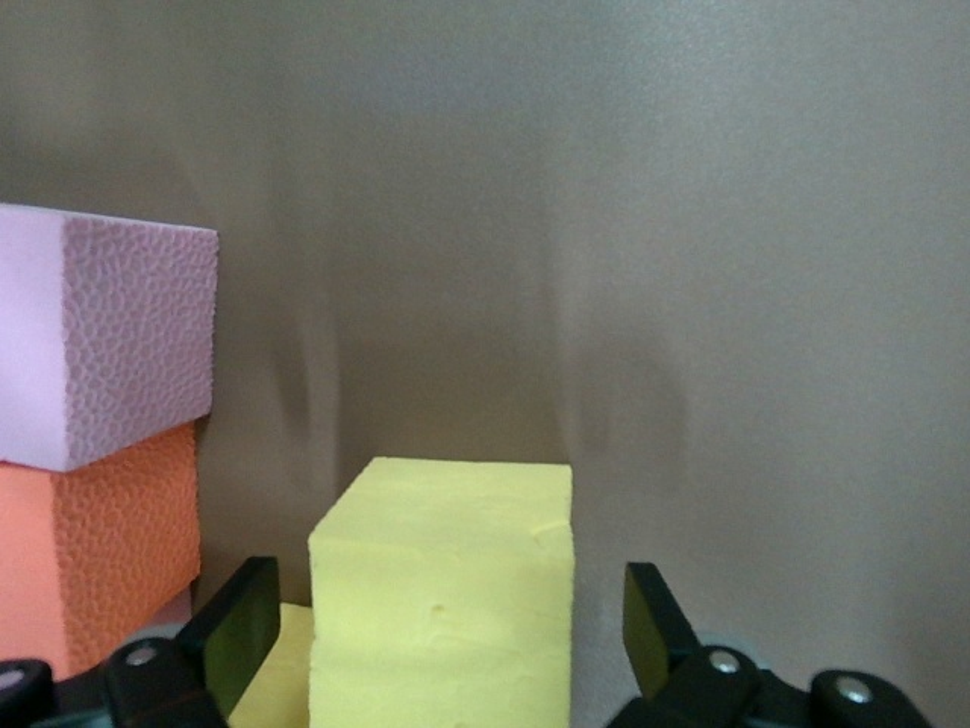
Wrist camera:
Question: If a scanner moves across this frame right to left, which of the pink block at pixel (106, 296) or the yellow block at pixel (443, 560) gets scanned earlier?
Answer: the yellow block

Question: If the pink block at pixel (106, 296) slides right in the image, does the sideways gap between it and the yellow block at pixel (443, 560) get smaller?
Answer: yes

